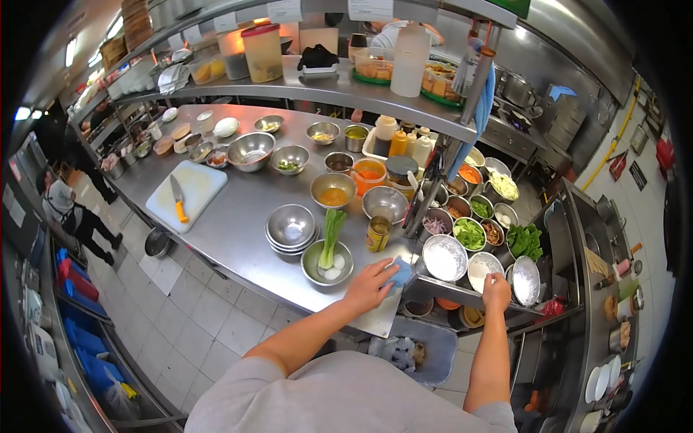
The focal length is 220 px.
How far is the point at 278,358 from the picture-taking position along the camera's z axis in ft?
1.115

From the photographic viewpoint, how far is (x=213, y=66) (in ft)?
1.798

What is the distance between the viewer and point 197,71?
0.529m

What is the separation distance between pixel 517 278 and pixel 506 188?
0.417 meters

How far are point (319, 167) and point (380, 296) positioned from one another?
2.283ft

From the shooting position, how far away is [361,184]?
2.854 feet

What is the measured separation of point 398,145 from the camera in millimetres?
880

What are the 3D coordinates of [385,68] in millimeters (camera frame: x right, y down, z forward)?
(105, -366, 440)

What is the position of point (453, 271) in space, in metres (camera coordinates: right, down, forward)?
(0.365, 0.171, 0.654)

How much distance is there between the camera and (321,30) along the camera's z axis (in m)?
0.491

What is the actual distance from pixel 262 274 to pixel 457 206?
79.8 centimetres

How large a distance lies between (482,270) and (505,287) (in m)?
0.207

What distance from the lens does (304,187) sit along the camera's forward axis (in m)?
0.914

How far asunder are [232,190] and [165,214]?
0.356 metres

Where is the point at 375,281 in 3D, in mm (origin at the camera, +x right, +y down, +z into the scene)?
(76, 143, 496)

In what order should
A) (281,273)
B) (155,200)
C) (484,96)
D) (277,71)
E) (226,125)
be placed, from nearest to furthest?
1. (484,96)
2. (277,71)
3. (281,273)
4. (155,200)
5. (226,125)

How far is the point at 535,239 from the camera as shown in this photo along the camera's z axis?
0.603 metres

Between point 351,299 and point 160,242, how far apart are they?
2176 millimetres

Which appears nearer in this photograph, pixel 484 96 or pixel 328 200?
pixel 484 96

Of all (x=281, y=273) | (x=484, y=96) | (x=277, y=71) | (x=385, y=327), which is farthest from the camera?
(x=281, y=273)

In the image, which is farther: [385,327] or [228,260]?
[228,260]

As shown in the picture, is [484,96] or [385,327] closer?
[484,96]

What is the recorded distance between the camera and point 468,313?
0.756 m
